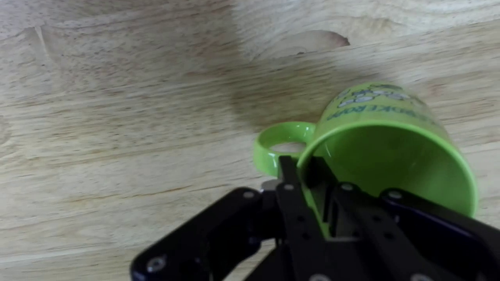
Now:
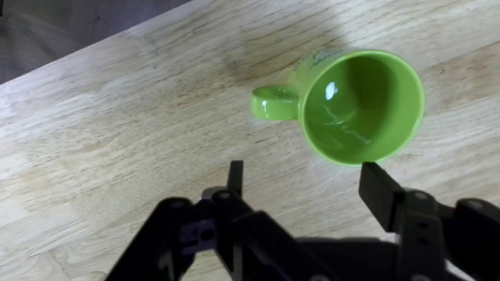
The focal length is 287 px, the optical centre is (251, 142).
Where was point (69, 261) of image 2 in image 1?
out of view
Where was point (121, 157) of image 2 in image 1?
out of view
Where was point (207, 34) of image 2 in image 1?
out of view
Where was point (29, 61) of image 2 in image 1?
out of view
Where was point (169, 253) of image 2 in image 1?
on the gripper
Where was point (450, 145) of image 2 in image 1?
[445, 18]
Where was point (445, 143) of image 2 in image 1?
[440, 12]
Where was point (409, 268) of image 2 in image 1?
on the gripper
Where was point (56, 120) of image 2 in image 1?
out of view
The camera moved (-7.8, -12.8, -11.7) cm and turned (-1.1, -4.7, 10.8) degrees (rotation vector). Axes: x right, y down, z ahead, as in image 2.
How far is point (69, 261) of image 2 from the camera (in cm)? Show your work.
Match in image 1: out of view, so can't triangulate
Depth by eye ≈ 36.6 cm
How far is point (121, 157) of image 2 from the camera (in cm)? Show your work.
Match in image 1: out of view, so can't triangulate
Depth by eye ≈ 31.5 cm
